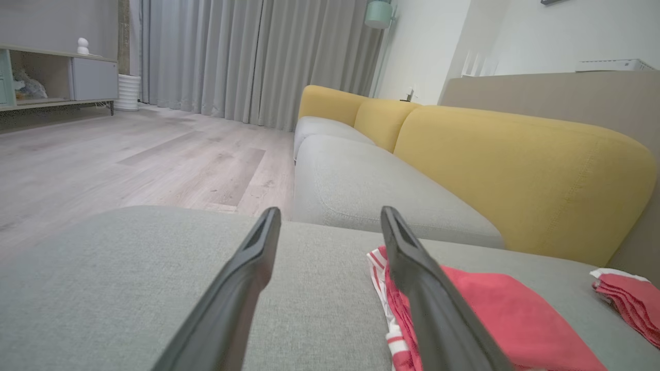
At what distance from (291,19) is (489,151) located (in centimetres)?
319.1

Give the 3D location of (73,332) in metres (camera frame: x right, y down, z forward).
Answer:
(-0.196, 0.105, 0.181)

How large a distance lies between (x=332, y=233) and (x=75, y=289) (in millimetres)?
314

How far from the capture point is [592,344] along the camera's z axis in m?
0.272

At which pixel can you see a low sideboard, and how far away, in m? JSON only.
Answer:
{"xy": [57, 78], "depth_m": 1.712}

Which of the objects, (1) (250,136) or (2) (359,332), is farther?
(1) (250,136)

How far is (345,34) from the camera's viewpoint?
10.626 ft

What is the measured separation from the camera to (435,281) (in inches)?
2.72

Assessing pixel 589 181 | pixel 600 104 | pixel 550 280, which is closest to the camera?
pixel 550 280

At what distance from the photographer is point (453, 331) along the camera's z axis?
5.7 cm

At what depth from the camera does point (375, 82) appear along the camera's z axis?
3.338 meters

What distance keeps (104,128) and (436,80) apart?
8.321 feet

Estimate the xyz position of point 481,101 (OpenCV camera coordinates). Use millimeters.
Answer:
(846, -528, 1374)

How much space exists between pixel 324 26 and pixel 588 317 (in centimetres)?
370.9

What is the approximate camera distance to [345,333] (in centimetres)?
22.8

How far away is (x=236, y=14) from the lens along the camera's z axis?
297.9 centimetres

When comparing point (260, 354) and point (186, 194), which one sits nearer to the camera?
point (260, 354)

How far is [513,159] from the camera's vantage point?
76.9 centimetres
